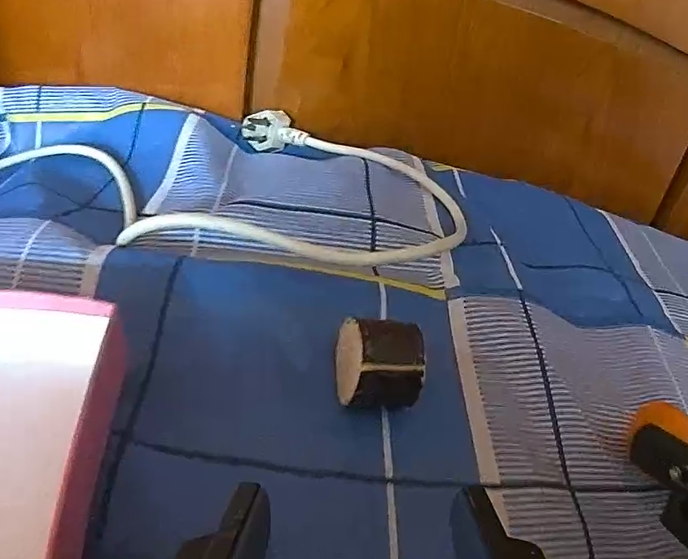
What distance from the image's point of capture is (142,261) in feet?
0.689

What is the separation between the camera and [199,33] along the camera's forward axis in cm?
32.5

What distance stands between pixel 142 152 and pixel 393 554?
0.290m

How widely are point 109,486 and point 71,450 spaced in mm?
34

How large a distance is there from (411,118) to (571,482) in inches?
11.37

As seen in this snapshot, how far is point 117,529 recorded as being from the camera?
129 mm

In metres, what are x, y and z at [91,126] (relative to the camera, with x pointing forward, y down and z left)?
(0.326, -0.120, 0.185)

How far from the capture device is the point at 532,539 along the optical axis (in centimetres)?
15.3

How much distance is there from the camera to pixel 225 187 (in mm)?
292

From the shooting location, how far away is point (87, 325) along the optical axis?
6.16 inches

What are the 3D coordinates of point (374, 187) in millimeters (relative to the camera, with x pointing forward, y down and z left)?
(304, -56, -18)

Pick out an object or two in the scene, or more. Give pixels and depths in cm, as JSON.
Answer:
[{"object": "pink-rimmed tray", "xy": [89, 407], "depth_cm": 13.0}, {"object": "orange", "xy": [663, 422], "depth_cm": 17.4}, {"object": "plug", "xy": [265, 131], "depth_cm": 35.5}]

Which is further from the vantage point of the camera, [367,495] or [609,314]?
[609,314]

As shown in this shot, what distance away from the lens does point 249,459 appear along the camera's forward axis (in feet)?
0.525

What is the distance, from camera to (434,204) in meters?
0.309

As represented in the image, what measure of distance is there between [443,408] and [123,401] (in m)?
0.126

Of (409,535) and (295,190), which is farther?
(295,190)

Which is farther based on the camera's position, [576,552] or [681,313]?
[681,313]
